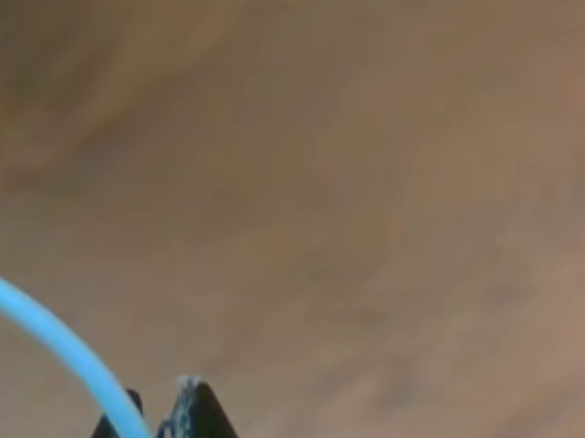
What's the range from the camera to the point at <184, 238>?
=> Depth: 12.1 in.
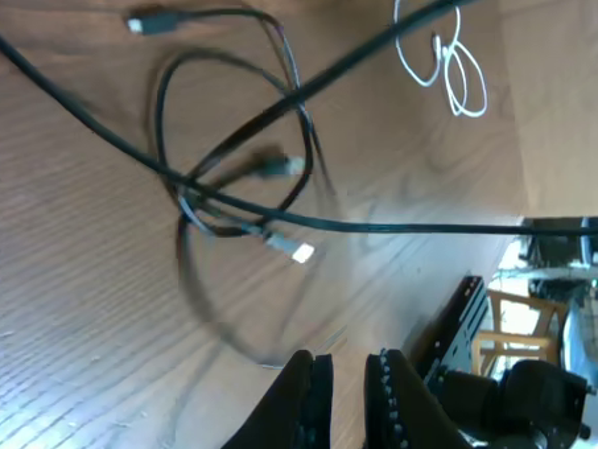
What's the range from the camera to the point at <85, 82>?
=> Depth: 9.1 in.
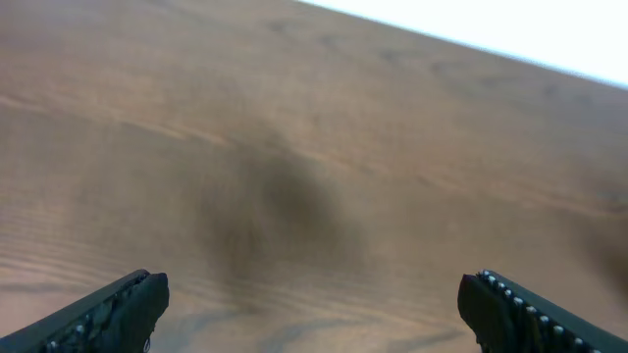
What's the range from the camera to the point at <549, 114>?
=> Depth: 22.4 in.
